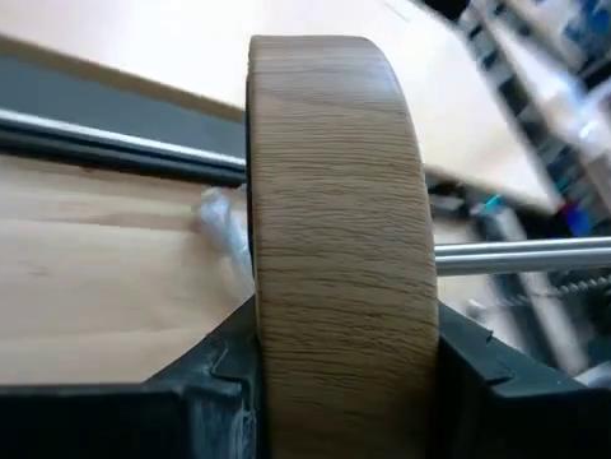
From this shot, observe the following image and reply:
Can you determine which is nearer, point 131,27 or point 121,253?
point 121,253

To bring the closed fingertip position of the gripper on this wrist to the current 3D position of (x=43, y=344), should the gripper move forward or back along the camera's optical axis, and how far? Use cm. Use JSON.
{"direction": "forward", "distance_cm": 15.9}

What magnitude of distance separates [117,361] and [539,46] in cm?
319.2

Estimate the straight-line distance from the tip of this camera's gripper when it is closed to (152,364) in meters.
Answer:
0.243

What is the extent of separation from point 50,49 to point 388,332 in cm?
47.5

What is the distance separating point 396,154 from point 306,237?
0.026 metres

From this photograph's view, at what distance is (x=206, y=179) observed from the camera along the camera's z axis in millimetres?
411

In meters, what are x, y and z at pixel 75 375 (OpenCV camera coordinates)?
(-0.152, 0.097, 0.271)

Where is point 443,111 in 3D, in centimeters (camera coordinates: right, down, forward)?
(32.3, -27.6, 96.5)

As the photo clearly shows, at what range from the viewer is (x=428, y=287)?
7.6 centimetres

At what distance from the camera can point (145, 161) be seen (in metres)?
0.367

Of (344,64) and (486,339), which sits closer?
(486,339)

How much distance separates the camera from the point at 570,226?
195.8 centimetres

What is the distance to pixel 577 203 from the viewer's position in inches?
74.70

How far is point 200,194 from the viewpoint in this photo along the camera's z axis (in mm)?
406

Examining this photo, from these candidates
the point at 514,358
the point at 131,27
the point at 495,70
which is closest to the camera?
the point at 514,358

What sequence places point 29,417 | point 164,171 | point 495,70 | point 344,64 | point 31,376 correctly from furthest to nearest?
1. point 495,70
2. point 164,171
3. point 31,376
4. point 344,64
5. point 29,417

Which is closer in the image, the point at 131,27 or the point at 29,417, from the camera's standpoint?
the point at 29,417

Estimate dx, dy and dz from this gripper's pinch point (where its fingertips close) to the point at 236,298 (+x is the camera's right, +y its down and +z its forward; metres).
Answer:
(-0.073, 0.043, 0.264)

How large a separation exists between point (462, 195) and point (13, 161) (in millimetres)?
624

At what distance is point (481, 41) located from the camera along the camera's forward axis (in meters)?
2.048

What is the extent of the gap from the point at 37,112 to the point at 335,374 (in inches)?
15.49

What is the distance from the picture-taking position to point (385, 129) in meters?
0.088

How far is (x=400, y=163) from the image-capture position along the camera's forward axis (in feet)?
0.278

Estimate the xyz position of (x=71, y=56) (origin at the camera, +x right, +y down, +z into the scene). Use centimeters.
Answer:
(-24.0, -17.8, 42.2)

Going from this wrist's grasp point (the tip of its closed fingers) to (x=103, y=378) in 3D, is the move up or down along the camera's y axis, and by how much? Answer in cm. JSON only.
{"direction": "down", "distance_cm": 8.1}

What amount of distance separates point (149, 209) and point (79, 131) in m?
0.084
